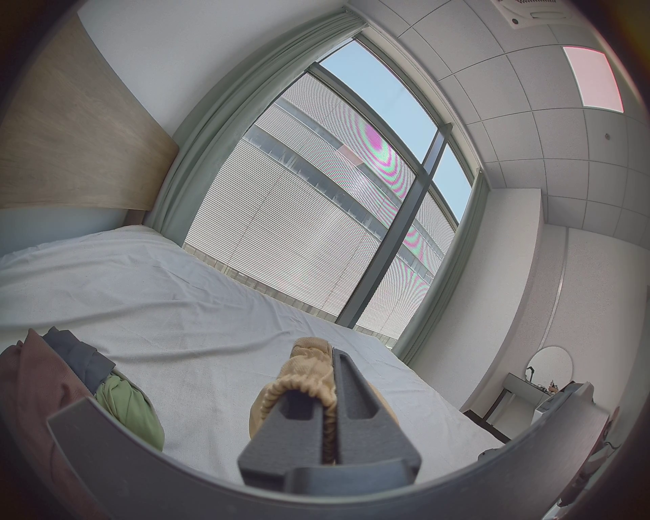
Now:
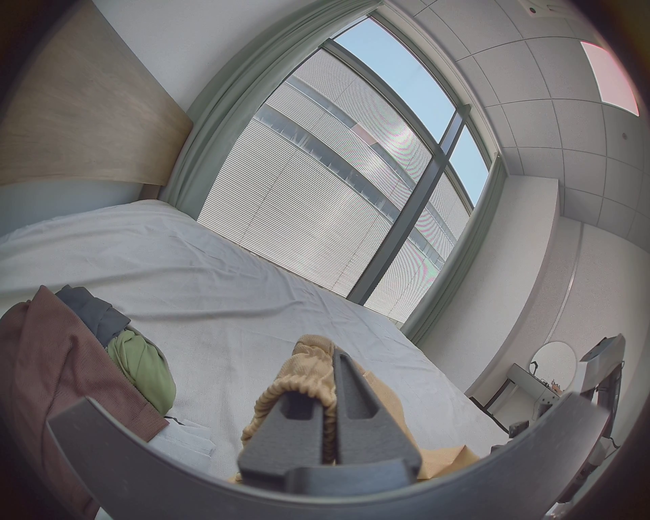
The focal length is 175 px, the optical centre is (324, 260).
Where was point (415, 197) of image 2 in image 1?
[402, 214]
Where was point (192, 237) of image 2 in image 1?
[176, 266]
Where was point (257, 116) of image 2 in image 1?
[246, 137]
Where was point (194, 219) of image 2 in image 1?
[179, 245]
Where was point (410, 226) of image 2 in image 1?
[398, 243]
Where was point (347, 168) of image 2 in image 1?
[334, 187]
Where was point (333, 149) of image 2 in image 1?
[319, 170]
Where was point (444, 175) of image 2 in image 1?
[428, 193]
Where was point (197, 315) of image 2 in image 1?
[181, 354]
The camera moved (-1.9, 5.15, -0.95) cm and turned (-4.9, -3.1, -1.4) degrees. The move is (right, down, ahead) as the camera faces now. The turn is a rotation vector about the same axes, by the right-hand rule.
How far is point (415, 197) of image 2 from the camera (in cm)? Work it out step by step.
In image 1: (402, 214)
Lens distortion: too large to triangulate
Estimated depth ~ 142.2 cm
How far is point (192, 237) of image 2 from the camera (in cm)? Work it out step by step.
In image 1: (176, 266)
Lens distortion: too large to triangulate
Estimated depth ~ 66.2 cm
